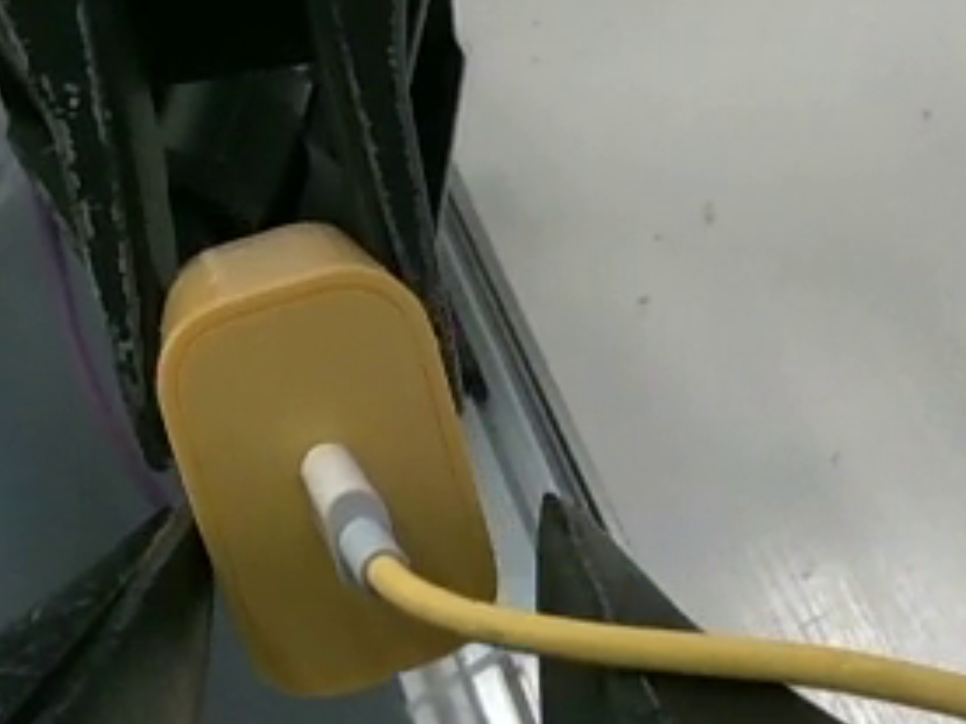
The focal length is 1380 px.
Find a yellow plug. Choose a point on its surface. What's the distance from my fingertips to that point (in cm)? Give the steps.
Where the fingertips would meet: at (370, 528), depth ≈ 14.9 cm
Yellow plug: at (302, 348), depth ≈ 13.3 cm
Ahead = object depth − fingertip depth = 13.3 − 14.9 = -1.6 cm
Right of the fingertips ≈ -0.6 cm
Down from the fingertips ≈ -1.9 cm
Straight-line distance = √(ahead² + right² + down²) = √((-1.6)² + (-0.6)² + (-1.9)²) = 2.6 cm
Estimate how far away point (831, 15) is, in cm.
51.6
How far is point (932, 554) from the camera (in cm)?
41.1
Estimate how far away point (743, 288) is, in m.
0.492
